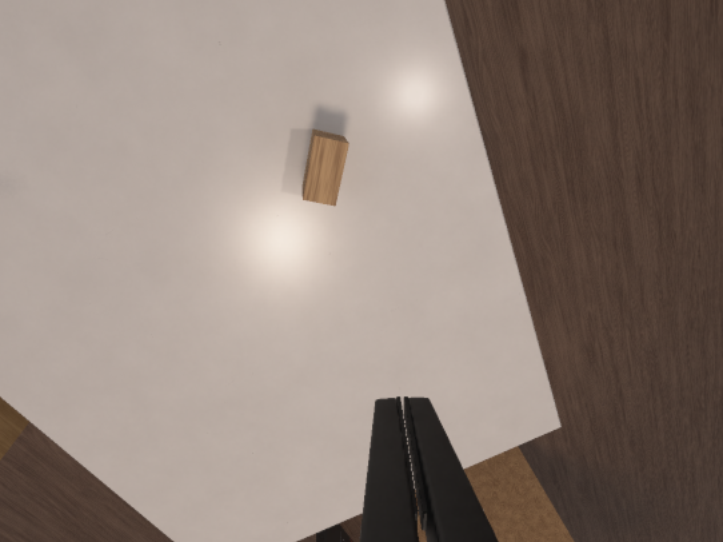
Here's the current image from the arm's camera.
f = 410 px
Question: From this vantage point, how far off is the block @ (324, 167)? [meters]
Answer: Approx. 0.358 meters.

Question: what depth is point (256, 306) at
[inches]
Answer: Approx. 18.0 inches.

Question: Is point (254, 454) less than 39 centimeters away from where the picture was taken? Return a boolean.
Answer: False

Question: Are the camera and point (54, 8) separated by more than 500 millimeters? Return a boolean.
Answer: False

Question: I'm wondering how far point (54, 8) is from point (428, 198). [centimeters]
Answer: Approx. 34.8 centimeters.

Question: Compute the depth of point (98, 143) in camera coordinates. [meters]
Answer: Approx. 0.367 meters.

